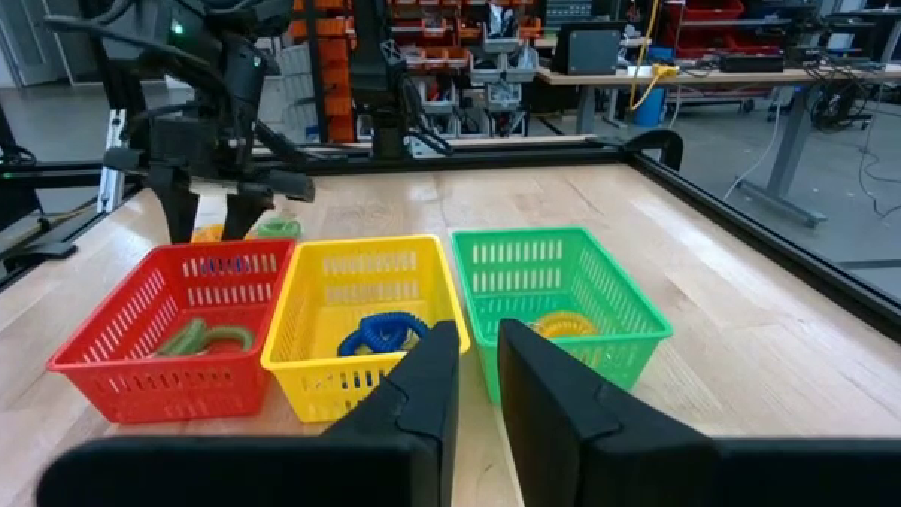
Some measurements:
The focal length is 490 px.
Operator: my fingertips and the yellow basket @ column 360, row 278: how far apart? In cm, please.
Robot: My estimate: 28.3 centimeters.
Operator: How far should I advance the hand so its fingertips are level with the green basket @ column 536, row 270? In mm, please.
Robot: About 272 millimeters, forward only.
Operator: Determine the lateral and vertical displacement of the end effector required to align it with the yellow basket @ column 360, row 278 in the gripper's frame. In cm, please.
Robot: You'd move 6.6 centimeters to the left and 9.4 centimeters down.
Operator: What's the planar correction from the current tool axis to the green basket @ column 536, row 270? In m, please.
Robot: The alignment correction needed for the green basket @ column 536, row 270 in the gripper's frame is 0.076 meters to the right and 0.093 meters down.
